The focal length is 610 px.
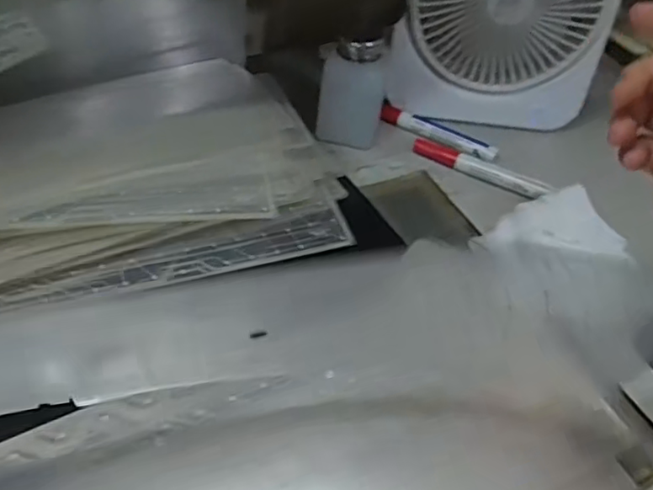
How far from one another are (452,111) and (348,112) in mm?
122

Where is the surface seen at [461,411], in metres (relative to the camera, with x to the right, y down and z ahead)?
(0.077, 0.095, 0.351)

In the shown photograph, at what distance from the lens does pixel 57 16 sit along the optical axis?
478 mm

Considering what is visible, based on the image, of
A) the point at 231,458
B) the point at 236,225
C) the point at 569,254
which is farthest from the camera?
the point at 569,254

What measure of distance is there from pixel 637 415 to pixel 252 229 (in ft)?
0.942

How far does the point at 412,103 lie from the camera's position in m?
0.609

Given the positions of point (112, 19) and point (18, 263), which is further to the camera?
point (112, 19)

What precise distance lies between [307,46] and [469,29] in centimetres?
22.5

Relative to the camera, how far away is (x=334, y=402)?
0.343m

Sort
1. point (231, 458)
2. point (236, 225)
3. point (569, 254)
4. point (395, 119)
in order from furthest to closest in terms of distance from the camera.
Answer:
point (395, 119), point (569, 254), point (236, 225), point (231, 458)

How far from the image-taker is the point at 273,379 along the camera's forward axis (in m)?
0.350

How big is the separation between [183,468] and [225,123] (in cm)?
26.6

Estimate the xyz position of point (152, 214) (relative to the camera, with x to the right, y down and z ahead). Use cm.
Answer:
(-11.6, -2.1, 41.0)

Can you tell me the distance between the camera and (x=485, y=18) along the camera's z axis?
548 mm

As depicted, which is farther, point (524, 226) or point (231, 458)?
point (524, 226)

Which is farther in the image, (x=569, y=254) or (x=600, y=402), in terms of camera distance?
(x=569, y=254)

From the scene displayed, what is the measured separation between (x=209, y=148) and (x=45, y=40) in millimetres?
164

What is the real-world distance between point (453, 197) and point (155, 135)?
261 millimetres

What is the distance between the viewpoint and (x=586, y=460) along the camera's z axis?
0.345 metres

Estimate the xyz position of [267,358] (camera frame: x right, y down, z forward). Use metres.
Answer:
(-0.035, 0.066, 0.359)

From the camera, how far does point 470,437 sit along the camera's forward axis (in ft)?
1.117

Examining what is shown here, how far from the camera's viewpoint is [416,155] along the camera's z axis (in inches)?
22.61

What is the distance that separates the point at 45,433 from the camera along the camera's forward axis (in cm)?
32.0
